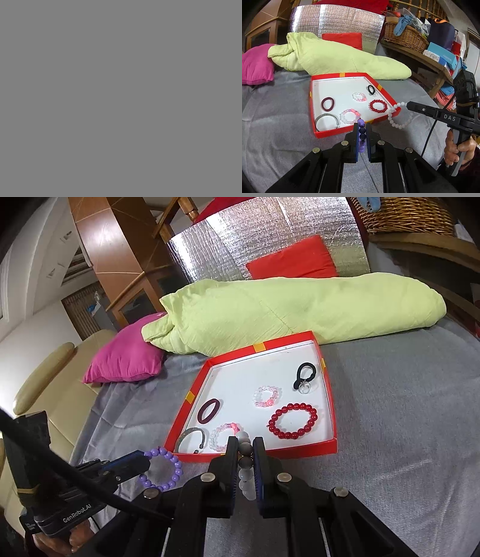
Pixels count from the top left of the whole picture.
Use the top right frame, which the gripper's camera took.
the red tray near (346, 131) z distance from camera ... 8.4 inches
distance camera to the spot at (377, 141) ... 3.1 inches
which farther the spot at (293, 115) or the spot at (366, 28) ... the spot at (366, 28)
